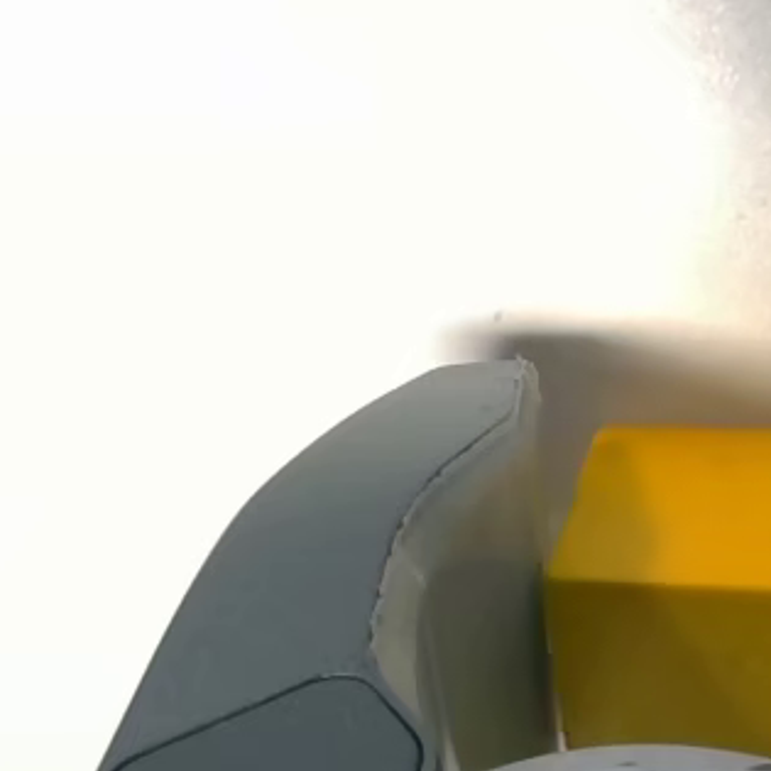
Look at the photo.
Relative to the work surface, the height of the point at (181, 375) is 0 millimetres.
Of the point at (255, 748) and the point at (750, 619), the point at (255, 748) is higher.
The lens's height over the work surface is 132 millimetres.
